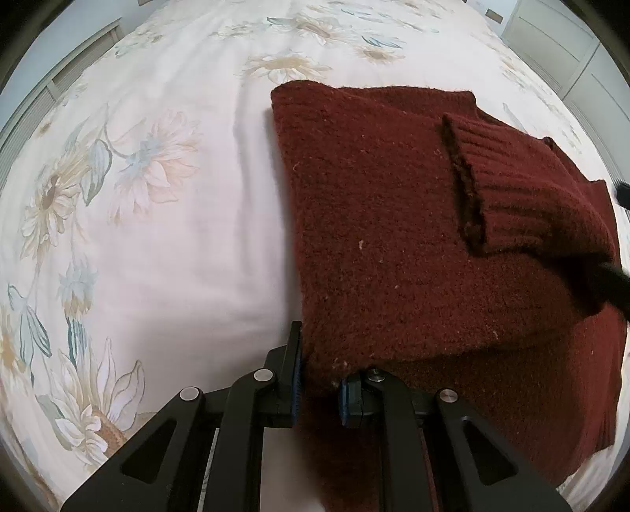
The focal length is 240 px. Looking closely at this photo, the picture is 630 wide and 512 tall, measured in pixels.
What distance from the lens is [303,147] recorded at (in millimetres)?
114

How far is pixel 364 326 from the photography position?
92mm

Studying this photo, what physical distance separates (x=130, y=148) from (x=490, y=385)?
28.2 cm

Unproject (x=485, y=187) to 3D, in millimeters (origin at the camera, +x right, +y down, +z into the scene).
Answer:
(90, -42, 102)

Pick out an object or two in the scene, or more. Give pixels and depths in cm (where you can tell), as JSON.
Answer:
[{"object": "sweater", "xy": [394, 221], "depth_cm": 10.7}, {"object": "bed", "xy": [165, 189], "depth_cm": 12.2}, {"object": "ribbed sleeve", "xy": [524, 185]}]

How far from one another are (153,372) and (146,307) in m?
0.03

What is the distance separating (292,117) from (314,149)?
0.03 meters

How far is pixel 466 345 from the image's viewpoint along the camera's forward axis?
92mm

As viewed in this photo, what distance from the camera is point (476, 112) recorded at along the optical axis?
0.15m

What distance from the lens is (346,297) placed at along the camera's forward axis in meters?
0.10

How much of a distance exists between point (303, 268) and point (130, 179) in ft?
0.46

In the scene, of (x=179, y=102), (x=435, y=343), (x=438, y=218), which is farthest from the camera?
(x=179, y=102)

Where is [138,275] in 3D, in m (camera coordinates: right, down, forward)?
(-0.099, 0.005, 0.107)

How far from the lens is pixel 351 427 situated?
0.220ft

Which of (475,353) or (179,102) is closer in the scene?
(475,353)

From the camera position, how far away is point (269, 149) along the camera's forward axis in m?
0.14

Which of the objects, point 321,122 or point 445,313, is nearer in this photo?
point 445,313

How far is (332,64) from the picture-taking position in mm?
174
